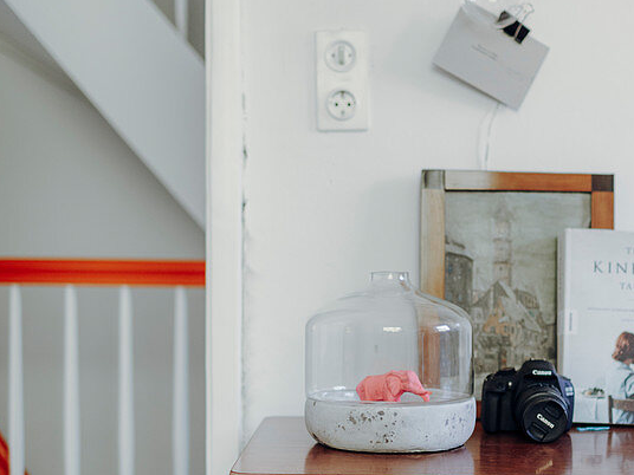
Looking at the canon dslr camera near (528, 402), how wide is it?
0.4 feet
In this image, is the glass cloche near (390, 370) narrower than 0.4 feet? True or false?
False
